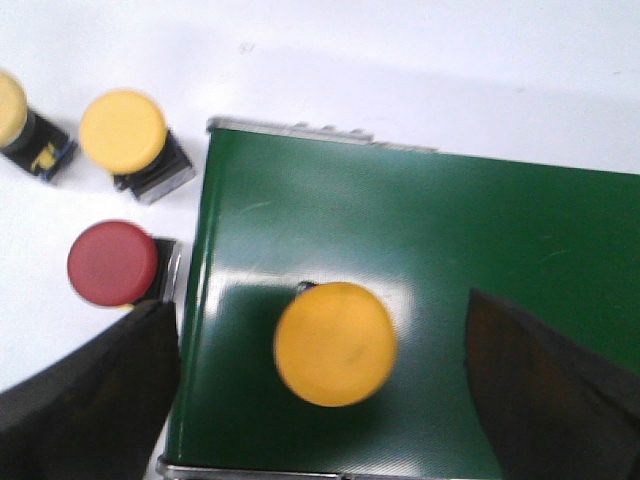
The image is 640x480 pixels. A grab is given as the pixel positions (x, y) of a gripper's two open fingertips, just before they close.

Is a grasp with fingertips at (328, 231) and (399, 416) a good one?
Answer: Yes

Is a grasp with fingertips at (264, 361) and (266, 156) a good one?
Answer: No

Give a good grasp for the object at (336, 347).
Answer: [[273, 400], [380, 272]]

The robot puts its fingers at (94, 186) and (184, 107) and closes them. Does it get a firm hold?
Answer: Yes

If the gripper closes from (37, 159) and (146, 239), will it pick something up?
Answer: No

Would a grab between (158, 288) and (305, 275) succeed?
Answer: No

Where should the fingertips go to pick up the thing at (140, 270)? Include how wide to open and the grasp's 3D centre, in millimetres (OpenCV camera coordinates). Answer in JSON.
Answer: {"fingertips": [[116, 327], [143, 205]], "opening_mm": 62, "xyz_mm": [-96, 24, 248]}

